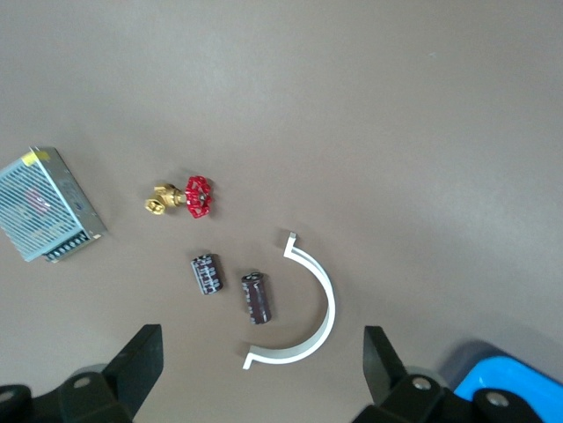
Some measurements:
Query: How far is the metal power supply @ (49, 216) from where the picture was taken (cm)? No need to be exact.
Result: 43cm.
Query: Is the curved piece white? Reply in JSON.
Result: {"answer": "yes"}
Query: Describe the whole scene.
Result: Several small parts are spread over a smooth grey surface, with a perforated metal box at the left and a brass valve with a red handle nearby. Two dark cylinders and a white C-shaped piece sit near the middle. Black gripper fingers reach in from the bottom, and a bright blue object is partly visible at the lower right.
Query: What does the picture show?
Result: A few hardware parts, including a metal power supply, a brass valve, two dark cylinders and a curved white piece, lie on a plain grey surface in front of a black gripper.
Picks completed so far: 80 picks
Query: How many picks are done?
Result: 80 picks are done.
